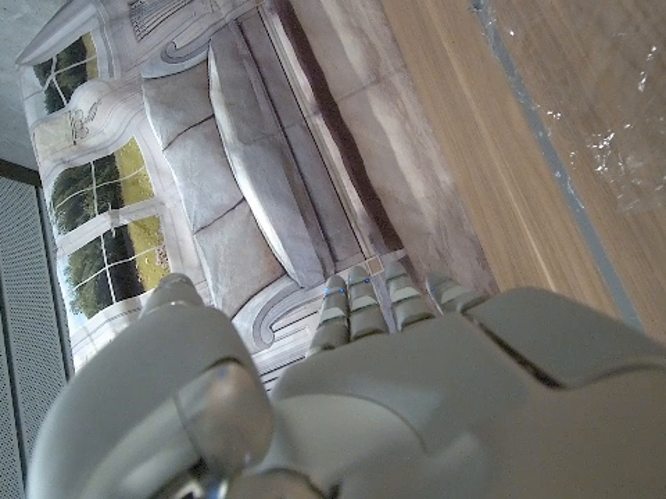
Q: Depth to point (554, 107), please.
a) 4.6 inches
b) 10.7 inches
c) 7.0 inches
d) 3.0 inches
A: b
Q: What's the camera depth reading for point (564, 208)?
a) 5.8 inches
b) 25.0 inches
c) 12.0 inches
A: c
Q: How far from point (27, 398) is point (469, 275)?
a) 100.8 inches
b) 58.9 inches
A: b
Q: Compute the depth difference, point (27, 398) minus point (552, 165).
a) 28.7 inches
b) 83.1 inches
c) 48.8 inches
d) 16.8 inches
A: a
Q: From where this photo was taken, how far away is point (161, 252)?
a) 15.0 inches
b) 24.7 inches
A: b
